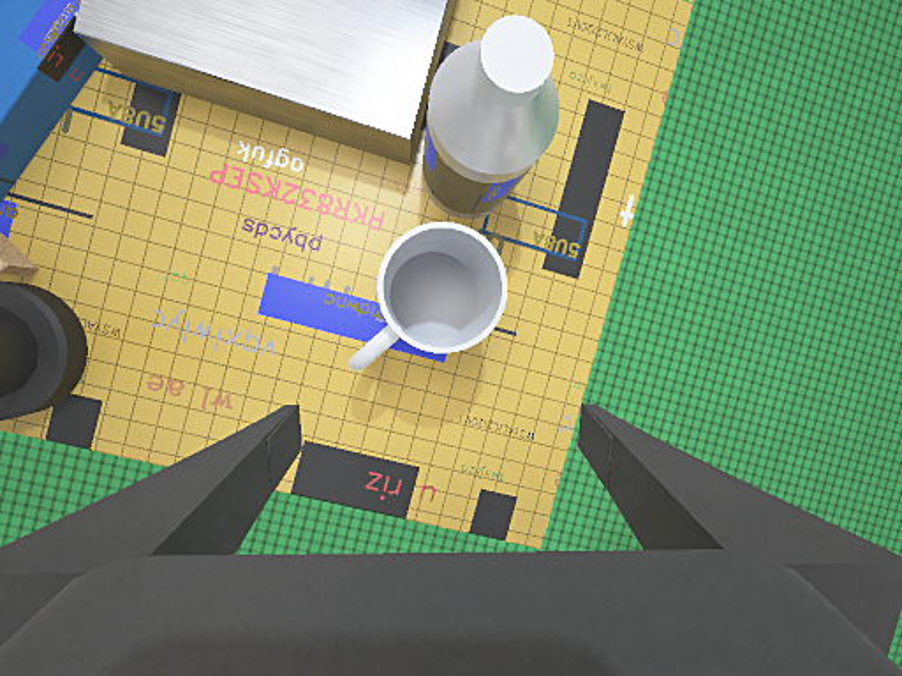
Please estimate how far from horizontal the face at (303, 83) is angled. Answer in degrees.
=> approx. 0°
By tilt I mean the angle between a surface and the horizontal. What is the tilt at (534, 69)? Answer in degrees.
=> approx. 0°
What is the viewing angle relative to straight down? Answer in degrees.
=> approx. 6°
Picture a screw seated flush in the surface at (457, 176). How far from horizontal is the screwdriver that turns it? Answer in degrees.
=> approx. 0°
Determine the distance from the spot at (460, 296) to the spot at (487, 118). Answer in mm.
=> approx. 139 mm
